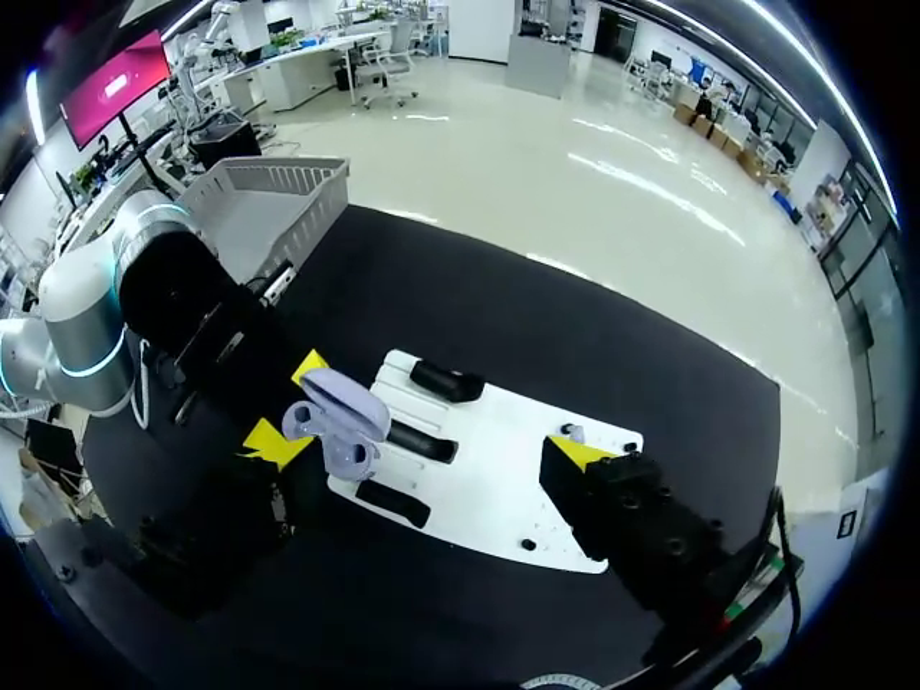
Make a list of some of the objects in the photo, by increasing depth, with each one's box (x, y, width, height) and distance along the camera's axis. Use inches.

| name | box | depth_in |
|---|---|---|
| white plastic board | [329, 351, 314, 223] | 9.8 |
| gray plastic crate | [180, 157, 168, 126] | 17.1 |

